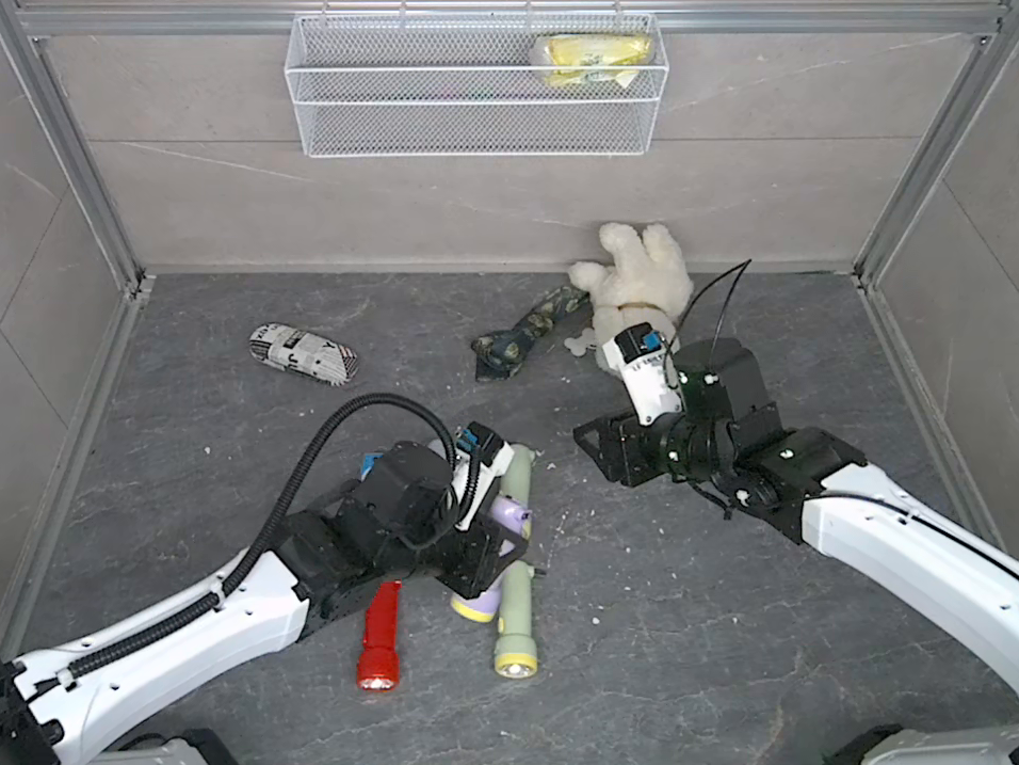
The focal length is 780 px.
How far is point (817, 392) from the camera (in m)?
1.08
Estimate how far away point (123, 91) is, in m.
1.02
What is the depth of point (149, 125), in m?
1.07
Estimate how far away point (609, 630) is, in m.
0.88
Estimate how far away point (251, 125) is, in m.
1.06
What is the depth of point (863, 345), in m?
1.16
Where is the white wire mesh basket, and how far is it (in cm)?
(530, 86), 91.3 cm
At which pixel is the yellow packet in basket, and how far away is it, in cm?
(579, 58), 86.3 cm
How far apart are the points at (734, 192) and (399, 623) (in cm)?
77.4
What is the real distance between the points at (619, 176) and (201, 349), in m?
0.66
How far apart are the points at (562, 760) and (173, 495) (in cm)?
55.5
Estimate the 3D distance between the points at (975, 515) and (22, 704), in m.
1.09
